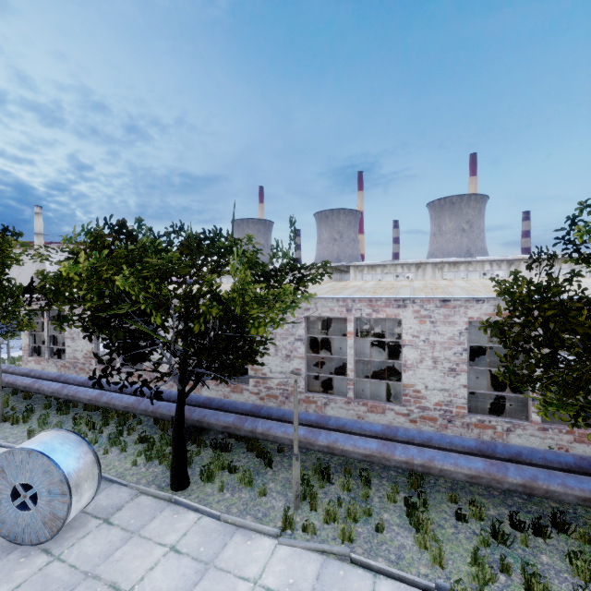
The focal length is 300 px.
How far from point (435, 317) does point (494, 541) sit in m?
5.90

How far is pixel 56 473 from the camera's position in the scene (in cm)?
609

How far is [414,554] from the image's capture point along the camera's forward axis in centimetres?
594

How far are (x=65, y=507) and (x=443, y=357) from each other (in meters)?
10.8

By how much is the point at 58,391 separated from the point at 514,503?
16329 millimetres

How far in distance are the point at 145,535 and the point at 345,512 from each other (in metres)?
4.52

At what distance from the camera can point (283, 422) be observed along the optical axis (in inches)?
382

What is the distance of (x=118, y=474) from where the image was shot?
28.2ft

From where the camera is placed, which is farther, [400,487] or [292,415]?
[292,415]

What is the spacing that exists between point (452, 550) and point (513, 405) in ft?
20.7

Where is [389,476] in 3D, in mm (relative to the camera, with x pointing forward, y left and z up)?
(8383, -2659, -5148)

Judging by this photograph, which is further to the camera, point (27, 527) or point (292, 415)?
point (292, 415)

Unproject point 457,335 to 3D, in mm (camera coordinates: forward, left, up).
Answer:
(9820, -5386, -1335)

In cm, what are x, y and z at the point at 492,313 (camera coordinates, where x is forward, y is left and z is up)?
(943, -629, -57)

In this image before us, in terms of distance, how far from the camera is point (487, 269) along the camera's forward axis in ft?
93.5

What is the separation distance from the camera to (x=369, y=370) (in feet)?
61.8

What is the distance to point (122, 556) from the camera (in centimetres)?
593

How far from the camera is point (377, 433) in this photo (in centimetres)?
861

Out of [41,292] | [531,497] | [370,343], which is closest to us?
[531,497]

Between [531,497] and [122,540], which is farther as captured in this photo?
[531,497]

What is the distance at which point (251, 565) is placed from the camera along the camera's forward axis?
18.8 ft

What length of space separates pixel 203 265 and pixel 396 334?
26739 mm

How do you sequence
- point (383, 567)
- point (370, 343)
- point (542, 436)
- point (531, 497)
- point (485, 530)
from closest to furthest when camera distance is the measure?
point (383, 567) < point (485, 530) < point (531, 497) < point (542, 436) < point (370, 343)
